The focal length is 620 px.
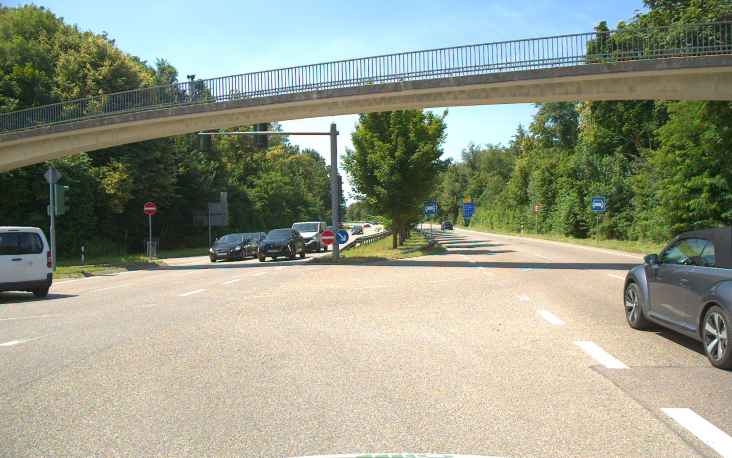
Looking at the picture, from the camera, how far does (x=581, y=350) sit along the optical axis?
25.1ft

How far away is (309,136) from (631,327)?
19.6 m

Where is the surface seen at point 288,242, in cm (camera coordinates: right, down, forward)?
(-410, 79, 3015)

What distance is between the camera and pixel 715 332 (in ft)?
22.7

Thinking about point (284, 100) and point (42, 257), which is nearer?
point (42, 257)

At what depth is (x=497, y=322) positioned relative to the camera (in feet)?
32.1

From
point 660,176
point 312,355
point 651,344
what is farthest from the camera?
point 660,176

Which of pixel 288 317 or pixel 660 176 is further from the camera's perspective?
pixel 660 176

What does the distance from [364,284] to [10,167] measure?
23.5m

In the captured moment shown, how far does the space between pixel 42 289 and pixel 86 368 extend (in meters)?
9.56

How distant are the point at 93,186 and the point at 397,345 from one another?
39138 mm

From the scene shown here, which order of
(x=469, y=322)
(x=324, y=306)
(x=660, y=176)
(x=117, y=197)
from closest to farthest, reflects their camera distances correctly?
(x=469, y=322) < (x=324, y=306) < (x=660, y=176) < (x=117, y=197)

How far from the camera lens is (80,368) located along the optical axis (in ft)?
22.5

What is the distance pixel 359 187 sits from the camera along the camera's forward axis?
113 feet

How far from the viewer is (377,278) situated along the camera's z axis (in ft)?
58.6

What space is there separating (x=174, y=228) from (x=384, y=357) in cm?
5250

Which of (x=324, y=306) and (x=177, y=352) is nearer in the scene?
(x=177, y=352)

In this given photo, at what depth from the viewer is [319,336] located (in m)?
8.74

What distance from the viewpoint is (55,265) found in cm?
1523

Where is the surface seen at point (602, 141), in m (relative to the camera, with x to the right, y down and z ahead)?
(15.54, -5.38, 41.42)

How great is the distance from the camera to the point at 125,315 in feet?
36.8

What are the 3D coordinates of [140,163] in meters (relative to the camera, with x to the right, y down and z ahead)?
(-17.59, -4.44, 46.69)

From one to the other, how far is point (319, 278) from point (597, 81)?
11.0 m
